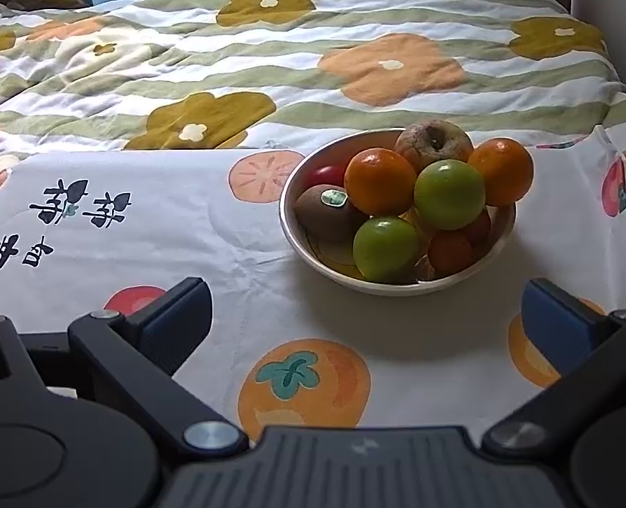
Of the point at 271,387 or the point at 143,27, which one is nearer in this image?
the point at 271,387

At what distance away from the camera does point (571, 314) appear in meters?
0.104

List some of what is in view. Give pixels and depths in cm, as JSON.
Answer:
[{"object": "printed cloth", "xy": [245, 277], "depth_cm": 44.0}]

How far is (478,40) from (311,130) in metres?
0.472

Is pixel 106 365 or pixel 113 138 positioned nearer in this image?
pixel 106 365

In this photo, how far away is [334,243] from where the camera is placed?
43.9 cm

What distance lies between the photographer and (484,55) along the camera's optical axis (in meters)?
0.989

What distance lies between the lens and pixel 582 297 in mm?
383

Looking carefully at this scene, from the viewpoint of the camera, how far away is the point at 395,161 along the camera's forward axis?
40.5 centimetres

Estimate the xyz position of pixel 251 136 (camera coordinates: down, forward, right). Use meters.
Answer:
(-0.194, 0.858, -0.105)

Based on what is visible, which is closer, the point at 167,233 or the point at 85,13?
the point at 167,233

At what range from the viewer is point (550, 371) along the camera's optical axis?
0.347 meters

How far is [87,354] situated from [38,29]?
5.010ft

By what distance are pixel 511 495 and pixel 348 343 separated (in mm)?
340

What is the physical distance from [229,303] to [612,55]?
1267 millimetres

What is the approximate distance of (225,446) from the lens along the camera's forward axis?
0.205 ft

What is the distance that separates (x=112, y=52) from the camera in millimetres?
1140

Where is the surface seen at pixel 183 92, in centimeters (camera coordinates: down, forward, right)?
(-32.1, 101.0, -27.1)
